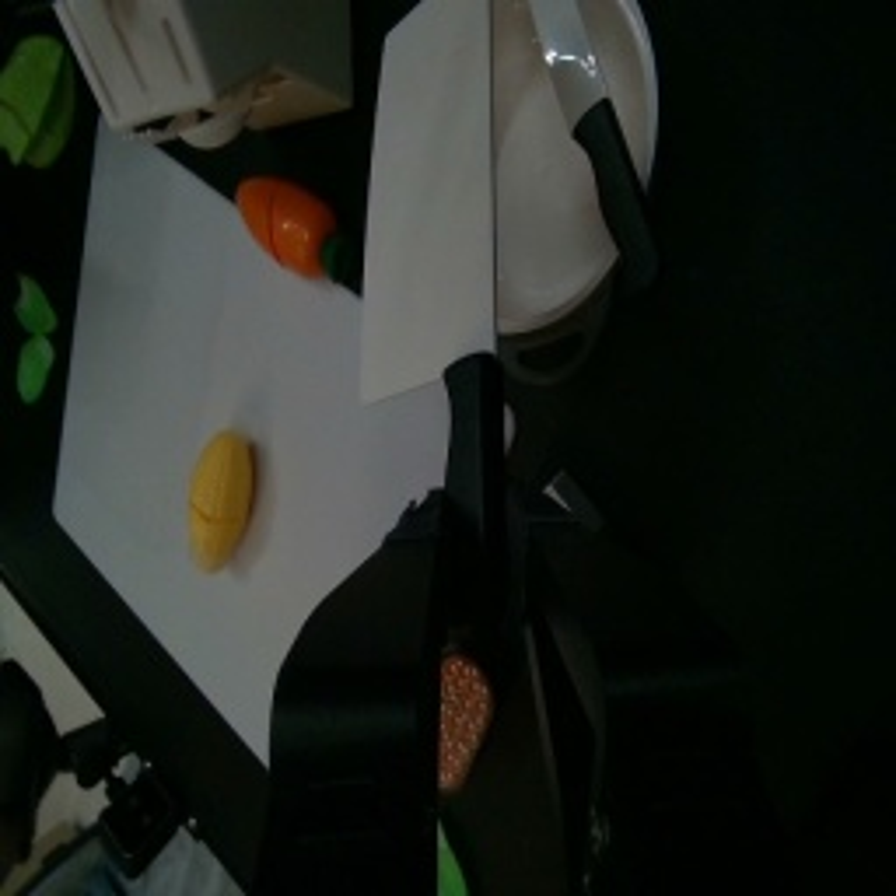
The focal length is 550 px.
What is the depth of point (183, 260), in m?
0.387
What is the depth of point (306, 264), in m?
0.315
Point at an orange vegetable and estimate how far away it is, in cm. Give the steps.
Location: (285, 218)
Endpoints: (247, 179), (321, 253)
Size in pixels = √((321 - 247)² + (253 - 179)²) = 105 px
True size ≈ 5.9 cm
Depth = focal length × true size / size in pixels = 550 × 5.9 / 105 = 30.9 cm
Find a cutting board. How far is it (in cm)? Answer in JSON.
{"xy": [183, 330], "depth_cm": 39.6}
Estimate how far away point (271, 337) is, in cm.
35.8
